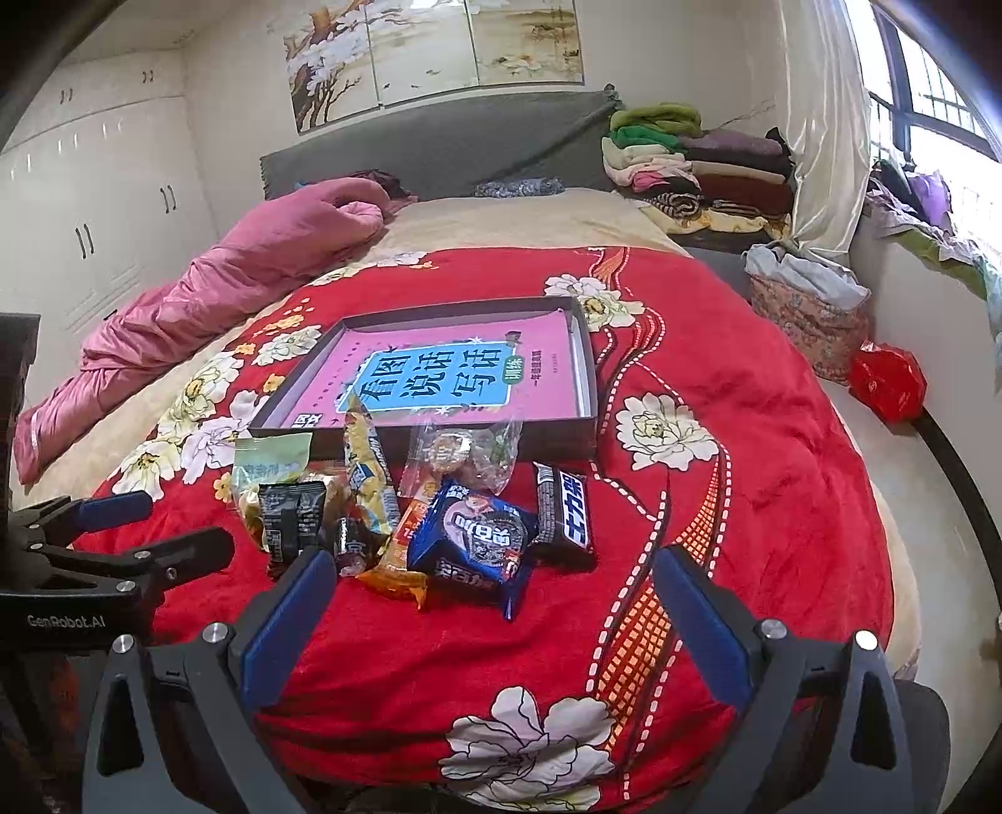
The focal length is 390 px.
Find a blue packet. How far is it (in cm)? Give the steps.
Location: (471, 538)
Opposite edges: (423, 519), (529, 572)
Size in the image = √((529 - 423)² + (572 - 519)²) = 119 px
True size ≈ 6.7 cm
Distance = focal length × true size / size in the image = 390 × 6.7 / 119 = 22.0 cm
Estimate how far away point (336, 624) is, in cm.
19.7
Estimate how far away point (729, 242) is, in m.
1.278
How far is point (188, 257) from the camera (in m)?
1.844
